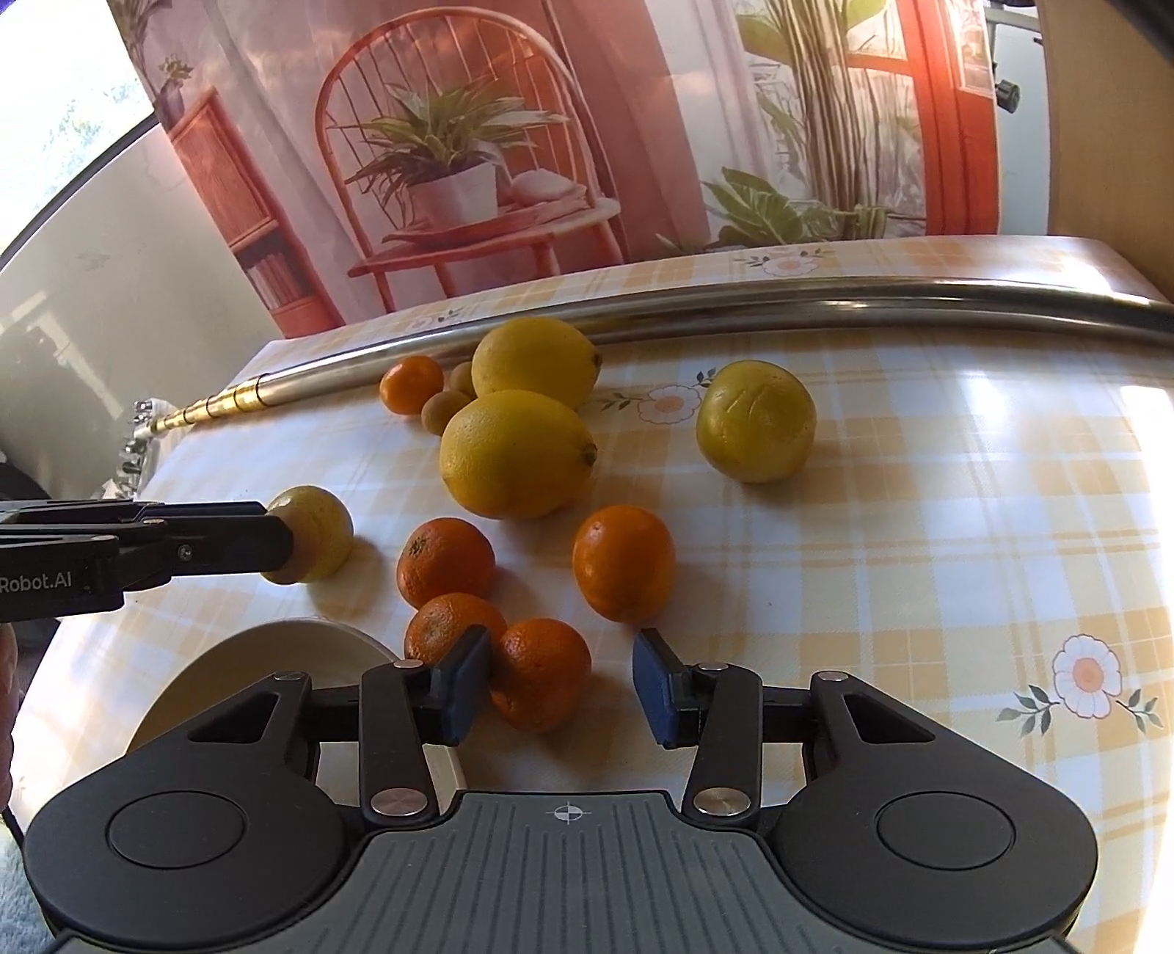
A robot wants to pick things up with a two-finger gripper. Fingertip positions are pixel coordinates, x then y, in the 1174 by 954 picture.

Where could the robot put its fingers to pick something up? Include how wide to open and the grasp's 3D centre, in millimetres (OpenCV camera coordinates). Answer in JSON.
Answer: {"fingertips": [[558, 609], [707, 552]], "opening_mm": 56, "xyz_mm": [24, 24, 191]}

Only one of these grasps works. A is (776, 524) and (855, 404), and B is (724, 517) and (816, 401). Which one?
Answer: B

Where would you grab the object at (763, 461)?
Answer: [[674, 455], [844, 443]]

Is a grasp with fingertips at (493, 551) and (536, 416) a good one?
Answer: Yes

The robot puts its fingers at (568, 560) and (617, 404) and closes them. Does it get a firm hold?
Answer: No

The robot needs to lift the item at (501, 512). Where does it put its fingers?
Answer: [[431, 503], [624, 443]]

